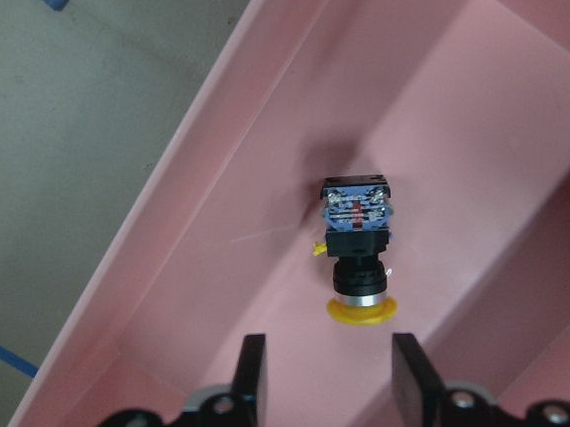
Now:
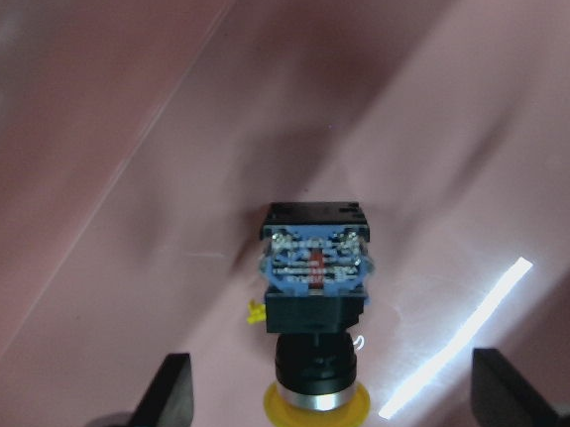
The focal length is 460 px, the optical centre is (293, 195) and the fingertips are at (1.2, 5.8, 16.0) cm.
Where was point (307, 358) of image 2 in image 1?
[354, 272]
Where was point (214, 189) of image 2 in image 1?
[287, 172]
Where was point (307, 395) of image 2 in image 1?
[355, 296]
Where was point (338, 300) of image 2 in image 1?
[372, 233]
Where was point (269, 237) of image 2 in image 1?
[326, 196]
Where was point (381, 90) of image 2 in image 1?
[394, 101]
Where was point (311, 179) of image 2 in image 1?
[351, 162]
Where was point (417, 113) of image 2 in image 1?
[419, 114]
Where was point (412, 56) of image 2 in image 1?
[413, 77]
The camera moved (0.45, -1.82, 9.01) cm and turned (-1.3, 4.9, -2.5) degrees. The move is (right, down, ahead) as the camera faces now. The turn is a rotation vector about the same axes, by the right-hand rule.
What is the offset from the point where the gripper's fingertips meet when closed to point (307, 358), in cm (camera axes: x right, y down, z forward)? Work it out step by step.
Match in image 1: (354, 272)
Lens distortion: small
Corrected for the turn = (354, 272) rotated by (1.3, -4.9, 2.5) degrees = (311, 262)
Shift in y = 262 − 358 = -96 px
Pixels from centre = 262 − 195 = 67 px
Depth = (focal length × move down − pixels from centre × move ahead) ÷ shift = (460 × (-1.82) − 67 × 9.01) ÷ (-96) = (-837.2 − 603.67) ÷ (-96) = -1440.87 ÷ (-96) = 15.0 cm
Right of the camera = (x − centre x) × depth ÷ focal length = (307 − 293) × 15.0 ÷ 460 = 0.5 cm
Down from the camera = (y − centre y) × depth ÷ focal length = (358 − 195) × 15.0 ÷ 460 = 5.3 cm
From the fingertips = (right, down, depth) − fingertips = (0.5, 5.3, 15.0) − (1.2, 5.8, 16.0) = (-0.7, -0.5, -1.0) cm
Between the fingers? yes
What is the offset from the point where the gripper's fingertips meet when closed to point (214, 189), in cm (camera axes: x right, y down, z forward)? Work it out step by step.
Match in image 1: (287, 172)
Lens distortion: small
Corrected for the turn = (287, 172) rotated by (1.3, -4.9, 2.5) degrees = (249, 160)
Shift in x = 249 − 214 = 35 px
Pixels from centre = 249 − 293 = -44 px
Depth = (focal length × move right − pixels from centre × move ahead) ÷ shift = (460 × 0.45 − (-44) × 9.01) ÷ 35 = (207 − (-396.44)) ÷ 35 = 603.44 ÷ 35 = 17.2 cm
Right of the camera = (x − centre x) × depth ÷ focal length = (214 − 293) × 17.2 ÷ 460 = -3.0 cm
Down from the camera = (y − centre y) × depth ÷ focal length = (189 − 195) × 17.2 ÷ 460 = -0.2 cm
From the fingertips = (right, down, depth) − fingertips = (-3.0, -0.2, 17.2) − (1.2, 5.8, 16.0) = (-4.2, -6.0, 1.2) cm
Between the fingers? no
